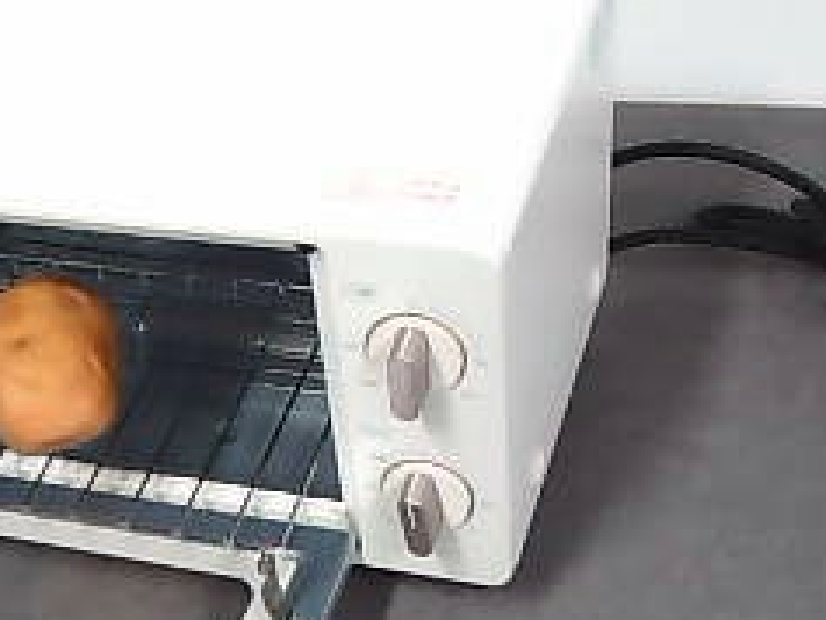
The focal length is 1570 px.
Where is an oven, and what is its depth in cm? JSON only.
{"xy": [336, 238], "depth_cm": 54.3}
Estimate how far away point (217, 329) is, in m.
0.711
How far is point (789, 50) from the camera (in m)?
0.868
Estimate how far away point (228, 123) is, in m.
0.600
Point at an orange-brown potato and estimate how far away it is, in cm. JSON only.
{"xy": [50, 336], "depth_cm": 63.2}
